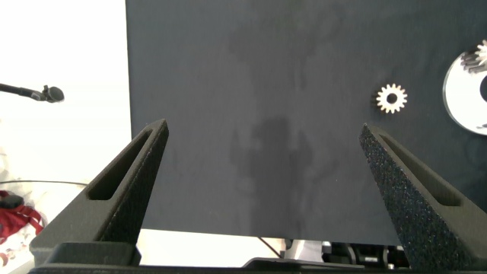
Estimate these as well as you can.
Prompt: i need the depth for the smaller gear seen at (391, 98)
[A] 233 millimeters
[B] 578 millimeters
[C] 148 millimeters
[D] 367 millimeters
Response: D

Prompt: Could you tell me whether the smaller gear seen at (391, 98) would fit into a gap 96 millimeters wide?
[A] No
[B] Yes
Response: B

